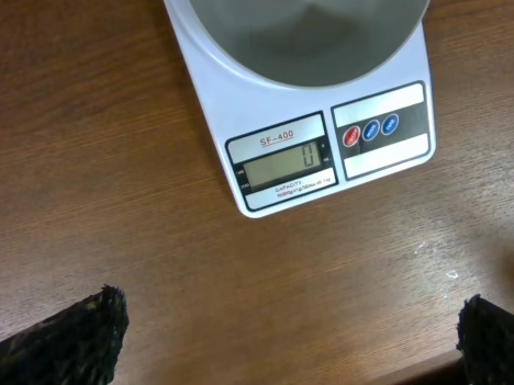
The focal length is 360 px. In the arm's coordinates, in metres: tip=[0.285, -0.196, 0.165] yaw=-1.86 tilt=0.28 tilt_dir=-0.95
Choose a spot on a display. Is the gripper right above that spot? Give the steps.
Display: at (292, 161)
Where the gripper would land: (258, 184)
Offset right in the image ~ 0.024 m
Offset up in the image ~ 0.015 m
Image right, in the arm's axes = (cos(yaw), sin(yaw)) = (cos(-1.86), sin(-1.86)) = (-0.285, -0.958)
Image up, in the arm's axes = (-sin(yaw), cos(yaw)) = (0.958, -0.285)
Move = offset right * image right + offset up * image up = 0.024 * (-0.285, -0.958) + 0.015 * (0.958, -0.285) = (0.008, -0.027) m
Target = tip + move = (0.285, -0.196) + (0.008, -0.027) = (0.293, -0.223) m
Distance to move = sqrt(0.008**2 + (-0.027)**2) = 0.028 m
Lined up (within 0.02 m)? 0.028 >= 0.02, so no
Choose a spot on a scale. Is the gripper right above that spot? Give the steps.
Scale: at (306, 57)
Where the gripper would land: (258, 184)
Offset right in the image ~ 0.026 m
Offset up in the image ~ 0.080 m
Image right, in the arm's axes = (cos(yaw), sin(yaw)) = (cos(-1.86), sin(-1.86)) = (-0.285, -0.958)
Image up, in the arm's axes = (-sin(yaw), cos(yaw)) = (0.958, -0.285)
Move = offset right * image right + offset up * image up = 0.026 * (-0.285, -0.958) + 0.080 * (0.958, -0.285) = (0.069, -0.048) m
Target = tip + move = (0.285, -0.196) + (0.069, -0.048) = (0.354, -0.244) m
Distance to move = sqrt(0.069**2 + (-0.048)**2) = 0.084 m
Lined up (within 0.02 m)? 0.084 >= 0.02, so no
